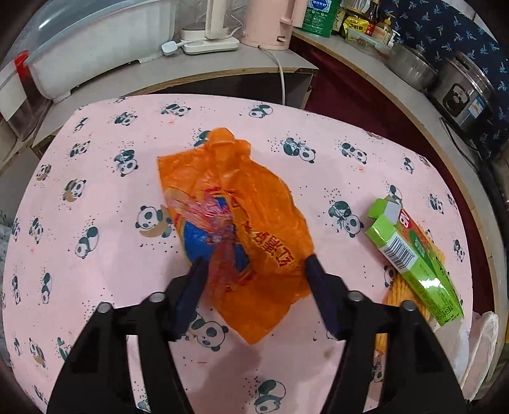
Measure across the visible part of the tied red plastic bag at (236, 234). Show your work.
True span ≈ 7.5 cm
Edges: (189, 259), (294, 205)
Apparent span = sqrt((294 - 189)^2 + (259 - 205)^2) = 118 px
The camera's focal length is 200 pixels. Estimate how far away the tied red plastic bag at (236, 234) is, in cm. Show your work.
Depth = focal length * true span / apparent span = 200 * 7.5 / 118 = 12.7 cm
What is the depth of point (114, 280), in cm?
11.3
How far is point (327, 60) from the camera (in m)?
0.39
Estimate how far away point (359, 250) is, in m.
0.15
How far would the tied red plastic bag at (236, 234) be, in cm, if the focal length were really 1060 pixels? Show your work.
Depth = focal length * true span / apparent span = 1060 * 7.5 / 118 = 67.4 cm
